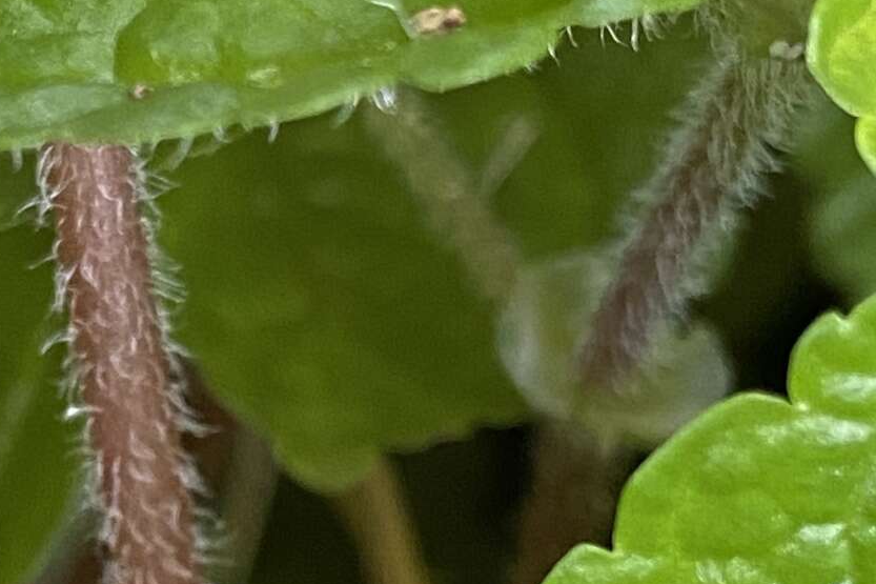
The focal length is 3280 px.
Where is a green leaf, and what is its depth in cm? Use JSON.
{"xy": [401, 263], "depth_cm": 14.0}
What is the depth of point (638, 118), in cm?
14.2
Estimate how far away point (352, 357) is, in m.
0.136
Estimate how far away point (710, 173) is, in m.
0.118
